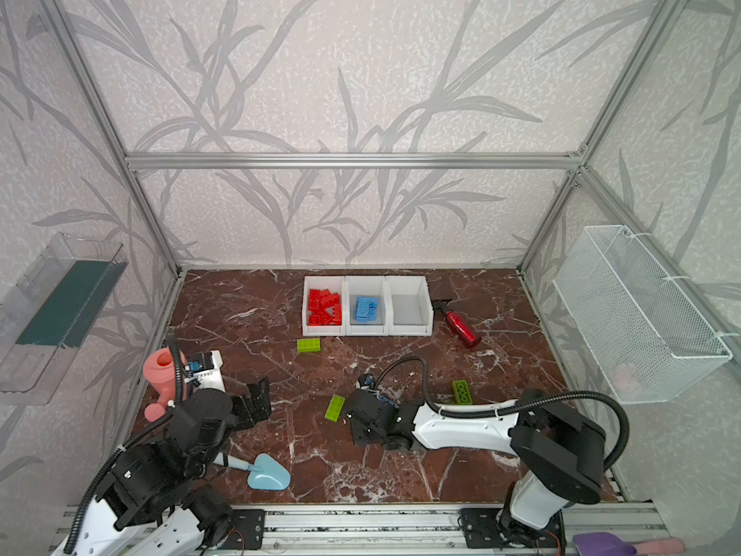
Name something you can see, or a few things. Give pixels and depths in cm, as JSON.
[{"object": "red lego", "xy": [326, 311], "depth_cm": 109.3}, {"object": "green lego", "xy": [303, 346], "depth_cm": 101.8}, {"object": "white wire basket", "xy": [631, 335], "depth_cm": 80.9}, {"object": "white left bin", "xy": [331, 283], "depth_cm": 110.6}]
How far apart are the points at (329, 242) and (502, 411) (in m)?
0.810
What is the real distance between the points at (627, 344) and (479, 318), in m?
0.362
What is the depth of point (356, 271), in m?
1.226
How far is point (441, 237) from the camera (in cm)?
119.1
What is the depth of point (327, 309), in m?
1.107
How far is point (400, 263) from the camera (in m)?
1.276
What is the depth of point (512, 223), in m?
1.149
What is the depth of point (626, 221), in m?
0.811
